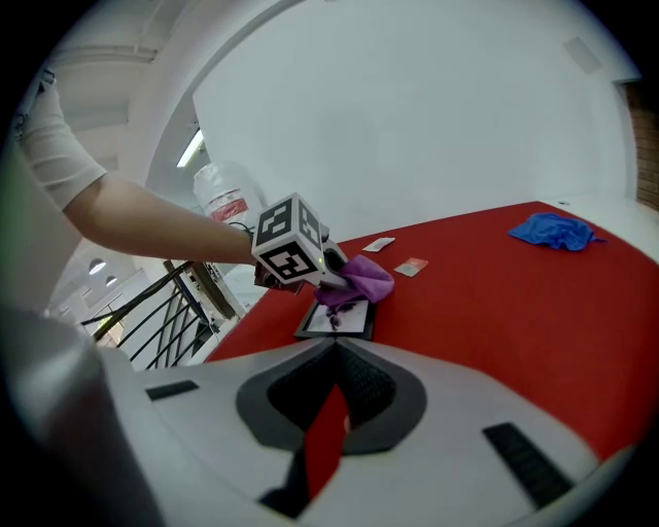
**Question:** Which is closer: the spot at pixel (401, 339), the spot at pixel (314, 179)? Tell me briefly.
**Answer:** The spot at pixel (401, 339) is nearer the lens.

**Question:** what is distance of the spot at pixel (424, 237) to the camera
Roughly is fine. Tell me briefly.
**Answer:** Its depth is about 484 mm.

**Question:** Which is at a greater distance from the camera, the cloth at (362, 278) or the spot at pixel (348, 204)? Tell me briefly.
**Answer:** The spot at pixel (348, 204) sits farther back.

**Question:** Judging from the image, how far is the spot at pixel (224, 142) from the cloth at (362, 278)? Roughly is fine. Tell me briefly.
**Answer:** I'd say 1076 mm.

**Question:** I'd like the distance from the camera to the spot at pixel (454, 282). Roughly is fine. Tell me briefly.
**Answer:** The depth is 266 mm.

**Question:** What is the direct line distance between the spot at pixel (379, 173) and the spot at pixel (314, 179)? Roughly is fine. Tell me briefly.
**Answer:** Straight line: 287 mm.

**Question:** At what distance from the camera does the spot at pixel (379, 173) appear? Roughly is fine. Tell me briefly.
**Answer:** 570 mm from the camera.

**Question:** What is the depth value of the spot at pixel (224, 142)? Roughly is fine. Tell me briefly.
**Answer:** The spot at pixel (224, 142) sits about 671 mm away.

